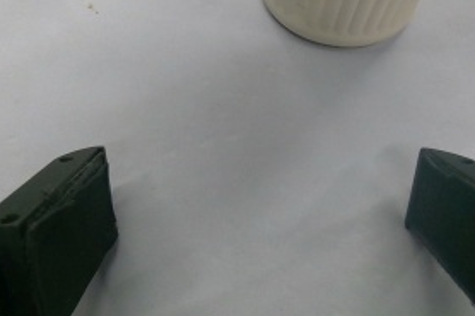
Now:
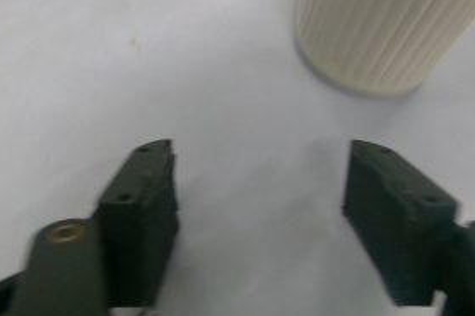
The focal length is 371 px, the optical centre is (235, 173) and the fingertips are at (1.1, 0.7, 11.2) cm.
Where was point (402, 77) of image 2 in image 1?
[384, 24]
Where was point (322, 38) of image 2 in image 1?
out of view
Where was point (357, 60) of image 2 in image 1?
[336, 10]
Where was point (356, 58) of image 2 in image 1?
[334, 9]
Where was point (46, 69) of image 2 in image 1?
[0, 38]
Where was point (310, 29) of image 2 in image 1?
out of view
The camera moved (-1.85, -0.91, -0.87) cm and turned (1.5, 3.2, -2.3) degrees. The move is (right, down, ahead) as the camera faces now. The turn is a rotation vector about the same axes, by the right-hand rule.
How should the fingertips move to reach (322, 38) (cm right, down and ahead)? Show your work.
In image 1: out of view, so can't triangulate
Depth by eye ≈ 13.0 cm
Right of the camera = (x - centre x) · depth / focal length = (322 - 235) · 13.0 / 371 = 3.0 cm
Down from the camera = (y - centre y) · depth / focal length = (38 - 173) · 13.0 / 371 = -4.7 cm
Offset = (right, down, depth) - fingertips = (3.0, -4.7, 13.0) - (1.1, 0.7, 11.2) = (1.9, -5.4, 1.8) cm
Between the fingers? no
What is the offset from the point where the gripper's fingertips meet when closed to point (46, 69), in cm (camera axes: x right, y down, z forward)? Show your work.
In image 1: (0, 38)
Lens distortion: small
Without the rotation = (0, 38) rotated by (-1.5, -3.2, 2.3) degrees = (-22, 34)
Disparity in x = -22 - 46 = -68 px
Pixels from centre = -22 - 235 = -257 px
Depth = (focal length · move right - pixels from centre · move ahead) / disparity = (371 · (-1.85) - (-257) · (-0.87)) / (-68) = (-686.35 - 223.59) / (-68) = -909.94 / (-68) = 13.4 cm
Right of the camera = (x - centre x) · depth / focal length = (46 - 235) · 13.4 / 371 = -6.8 cm
Down from the camera = (y - centre y) · depth / focal length = (69 - 173) · 13.4 / 371 = -3.8 cm
Offset = (right, down, depth) - fingertips = (-6.8, -3.8, 13.4) - (1.1, 0.7, 11.2) = (-7.9, -4.5, 2.2) cm
Between the fingers? no
